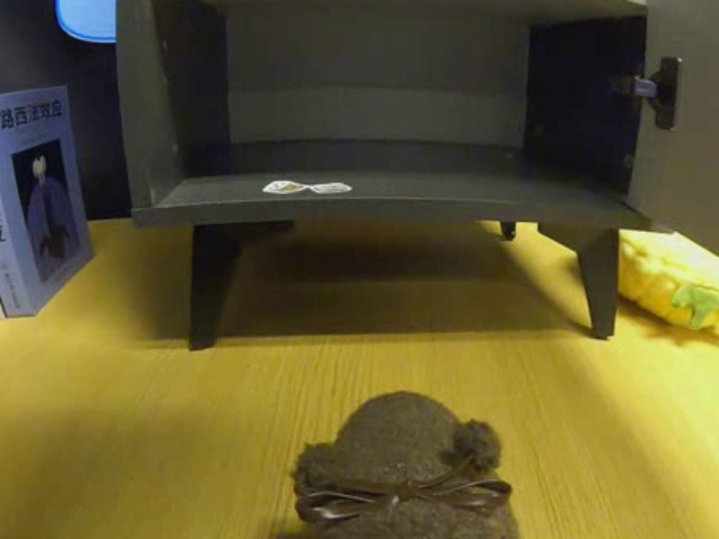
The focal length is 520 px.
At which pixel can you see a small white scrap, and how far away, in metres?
[279,188], 0.330 metres

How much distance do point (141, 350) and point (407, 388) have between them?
201 millimetres

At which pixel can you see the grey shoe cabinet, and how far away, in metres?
(382, 197), 0.306 metres

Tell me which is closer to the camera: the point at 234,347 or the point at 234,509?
the point at 234,509

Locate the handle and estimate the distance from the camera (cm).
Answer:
(661, 90), 27.3 cm

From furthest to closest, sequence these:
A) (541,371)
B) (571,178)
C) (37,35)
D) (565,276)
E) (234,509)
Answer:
(37,35)
(565,276)
(571,178)
(541,371)
(234,509)

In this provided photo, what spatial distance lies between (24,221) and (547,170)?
1.528 feet

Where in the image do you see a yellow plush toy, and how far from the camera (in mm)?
[683, 284], 351 mm

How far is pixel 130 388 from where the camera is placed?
0.314 metres

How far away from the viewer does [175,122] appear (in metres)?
0.347

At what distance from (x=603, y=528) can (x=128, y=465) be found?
0.252m

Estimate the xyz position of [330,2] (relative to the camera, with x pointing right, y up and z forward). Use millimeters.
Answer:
(-27, 308, 448)

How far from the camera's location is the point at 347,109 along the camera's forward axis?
1.758ft

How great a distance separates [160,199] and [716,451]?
388 mm

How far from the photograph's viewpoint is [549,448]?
25.1 centimetres

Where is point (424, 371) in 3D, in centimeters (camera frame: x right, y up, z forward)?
(4.2, -7.4, 32.4)

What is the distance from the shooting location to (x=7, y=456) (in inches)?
9.68

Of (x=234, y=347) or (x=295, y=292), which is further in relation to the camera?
(x=295, y=292)

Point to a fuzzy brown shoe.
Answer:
[407,490]

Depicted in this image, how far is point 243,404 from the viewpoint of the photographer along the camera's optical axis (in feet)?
0.967

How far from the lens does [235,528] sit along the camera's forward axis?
20.4 centimetres

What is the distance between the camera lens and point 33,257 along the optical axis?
1.402 feet
